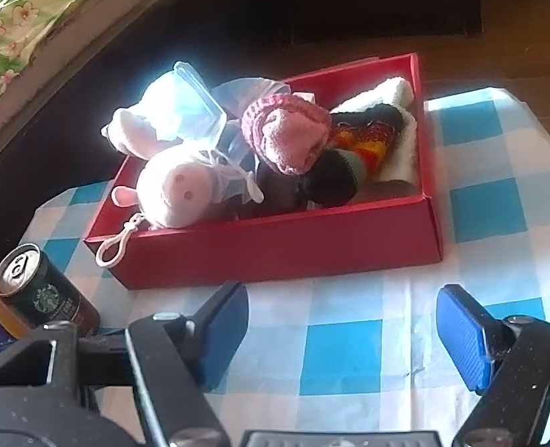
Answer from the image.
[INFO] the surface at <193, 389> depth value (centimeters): 7.3
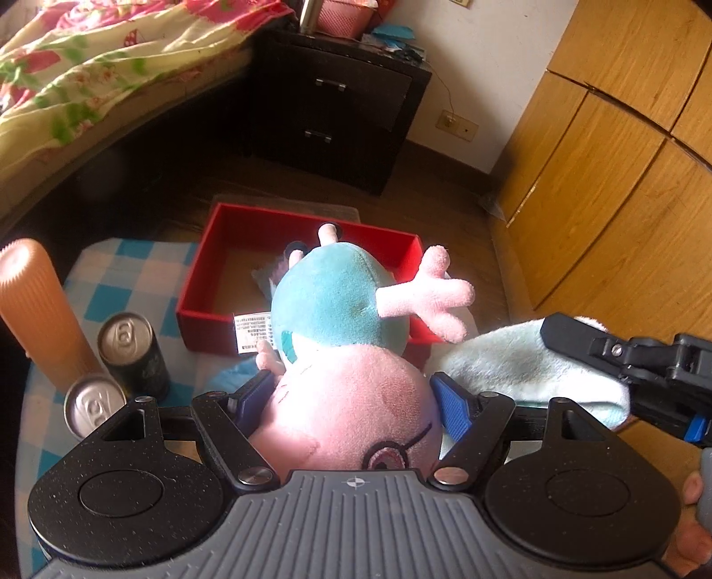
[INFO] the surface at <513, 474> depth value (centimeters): 5.8
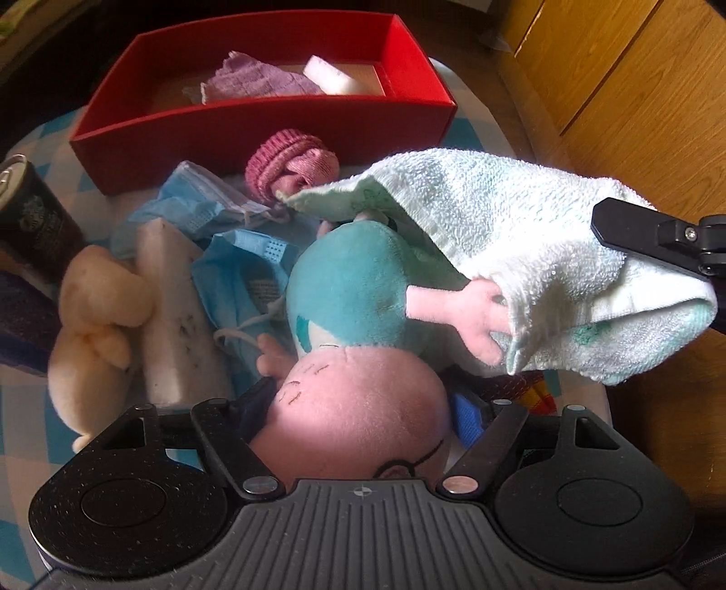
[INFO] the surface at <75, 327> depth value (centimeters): 11.7
